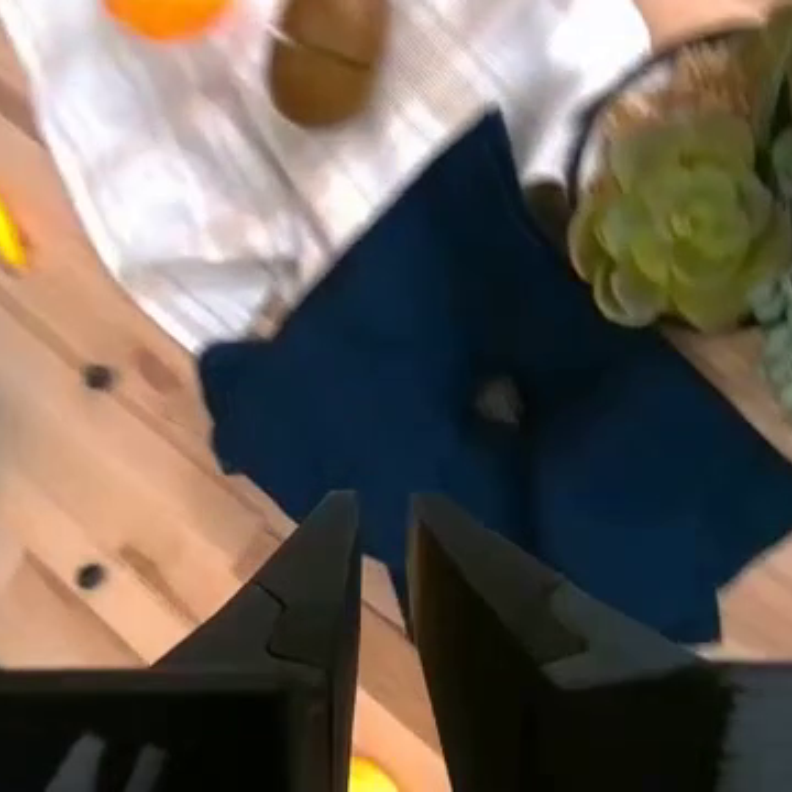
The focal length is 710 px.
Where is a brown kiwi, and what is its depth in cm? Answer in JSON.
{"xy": [331, 47], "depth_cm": 28.7}
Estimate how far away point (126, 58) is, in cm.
37.7
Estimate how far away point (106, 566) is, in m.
0.43
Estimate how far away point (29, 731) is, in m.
0.04
